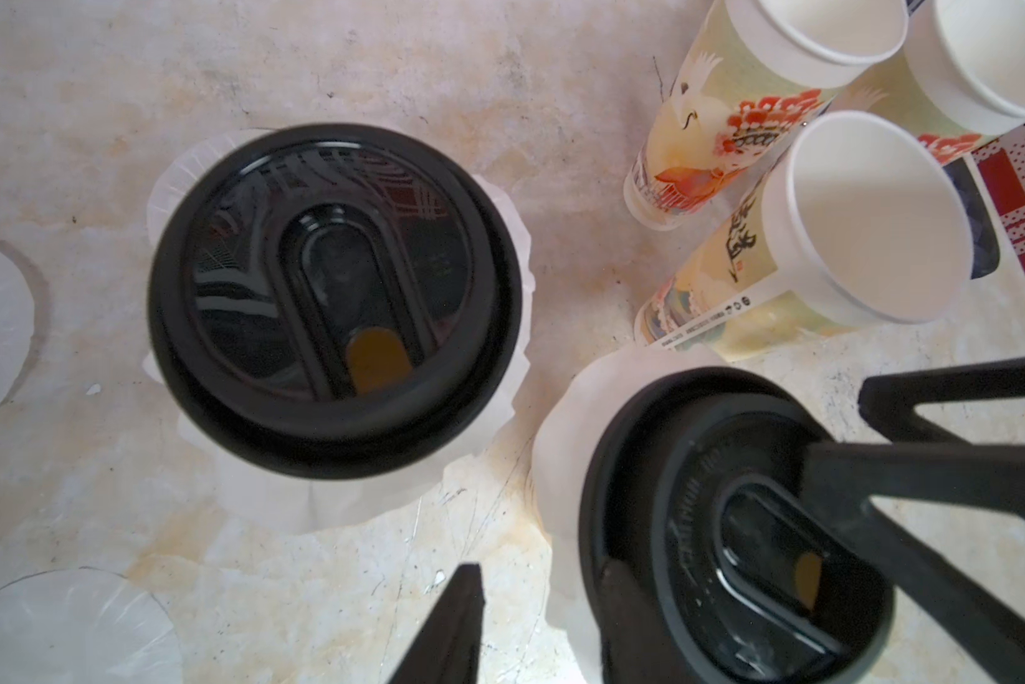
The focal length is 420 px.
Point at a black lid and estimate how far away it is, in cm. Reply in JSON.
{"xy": [334, 280], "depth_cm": 9.8}
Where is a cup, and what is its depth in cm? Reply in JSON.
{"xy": [791, 35], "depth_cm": 18.2}
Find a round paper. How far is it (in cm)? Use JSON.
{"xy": [60, 651], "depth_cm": 21.0}
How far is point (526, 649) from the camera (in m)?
0.256
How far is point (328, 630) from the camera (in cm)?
23.7
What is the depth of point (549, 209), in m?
0.332
